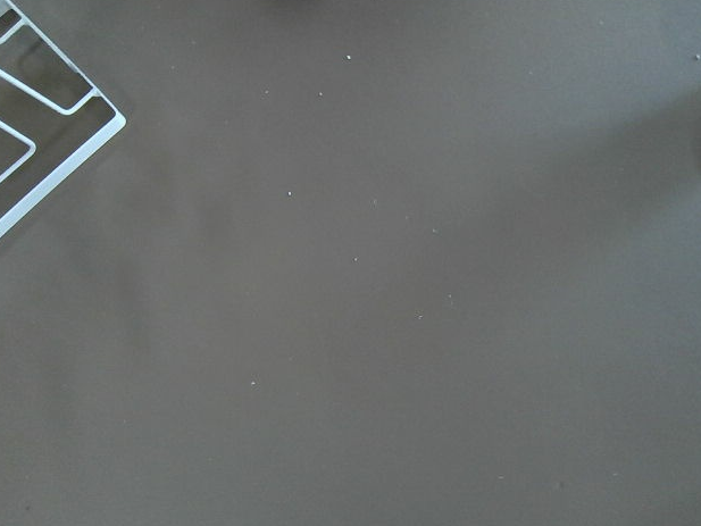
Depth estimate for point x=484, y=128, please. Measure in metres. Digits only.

0.382

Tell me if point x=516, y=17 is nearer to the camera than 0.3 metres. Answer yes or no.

No.

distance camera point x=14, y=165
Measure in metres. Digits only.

0.372

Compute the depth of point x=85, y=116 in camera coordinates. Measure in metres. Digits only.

0.377

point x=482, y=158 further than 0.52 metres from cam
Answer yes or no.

No.

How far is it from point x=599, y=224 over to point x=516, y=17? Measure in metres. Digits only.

0.166

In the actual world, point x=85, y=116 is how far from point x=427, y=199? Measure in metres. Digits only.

0.250

